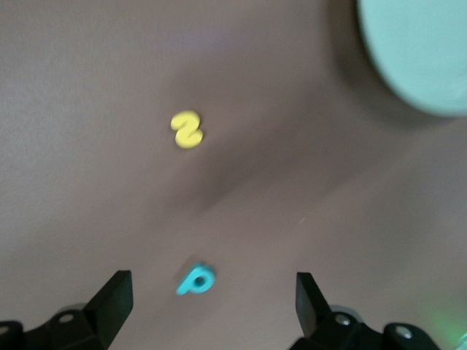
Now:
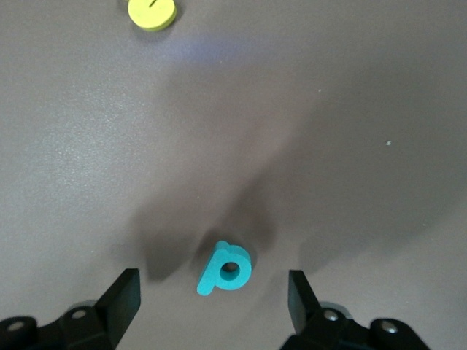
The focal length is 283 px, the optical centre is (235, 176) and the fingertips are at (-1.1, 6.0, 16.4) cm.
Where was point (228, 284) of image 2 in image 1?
[197, 289]
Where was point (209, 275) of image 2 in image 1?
[186, 283]
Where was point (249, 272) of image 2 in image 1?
[211, 282]
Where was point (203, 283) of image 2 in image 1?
[181, 287]
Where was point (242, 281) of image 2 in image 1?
[207, 287]
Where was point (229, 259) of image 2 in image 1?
[199, 275]
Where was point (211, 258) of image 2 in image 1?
[189, 273]
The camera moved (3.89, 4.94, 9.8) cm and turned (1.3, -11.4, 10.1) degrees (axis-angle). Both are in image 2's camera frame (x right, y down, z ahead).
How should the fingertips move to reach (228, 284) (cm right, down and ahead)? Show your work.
In image 1: (197, 289)
Lens distortion: small
Without the rotation = (197, 289) rotated by (-1.3, 11.4, -10.1) degrees = (274, 297)
Shift in x = 274 - 228 = 46 px
Pixels from centre = 274 - 235 = 39 px
Depth = (focal length · move right - pixels from centre · move ahead) / shift = (283 · 3.89 - 39 · 9.8) / 46 = (1100.87 - 382.2) / 46 = 718.67 / 46 = 15.6 cm
Right of the camera = (x - centre x) · depth / focal length = (228 - 235) · 15.6 / 283 = -0.4 cm
Down from the camera = (y - centre y) · depth / focal length = (284 - 176) · 15.6 / 283 = 6.0 cm
From the fingertips = (right, down, depth) - fingertips = (-0.4, 6.0, 15.6) - (-1.1, 6.0, 16.4) = (0.7, 0.0, -0.8) cm
If I closed now, would that point be between the fingertips? yes
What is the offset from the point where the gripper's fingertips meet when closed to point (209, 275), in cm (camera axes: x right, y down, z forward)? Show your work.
In image 1: (186, 283)
Lens distortion: small
Without the rotation = (186, 283) rotated by (-1.3, 11.4, -10.1) degrees = (262, 292)
Shift in x = 262 - 209 = 53 px
Pixels from centre = 262 - 235 = 27 px
Depth = (focal length · move right - pixels from centre · move ahead) / shift = (283 · 3.89 - 27 · 9.8) / 53 = (1100.87 - 264.6) / 53 = 836.27 / 53 = 15.8 cm
Right of the camera = (x - centre x) · depth / focal length = (209 - 235) · 15.8 / 283 = -1.5 cm
Down from the camera = (y - centre y) · depth / focal length = (275 - 176) · 15.8 / 283 = 5.5 cm
From the fingertips = (right, down, depth) - fingertips = (-1.5, 5.5, 15.8) - (-1.1, 6.0, 16.4) = (-0.4, -0.5, -0.6) cm
If I closed now, would that point be between the fingertips? yes
